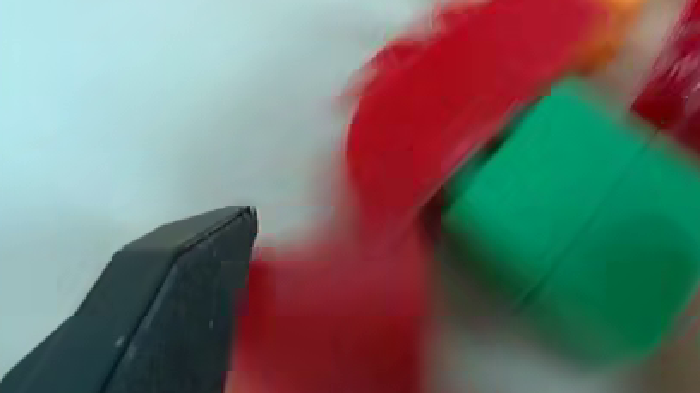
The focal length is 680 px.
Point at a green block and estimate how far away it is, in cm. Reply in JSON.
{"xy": [587, 213], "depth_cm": 10.9}
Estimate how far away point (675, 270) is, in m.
0.107
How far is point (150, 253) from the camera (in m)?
0.076
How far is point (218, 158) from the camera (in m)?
0.132
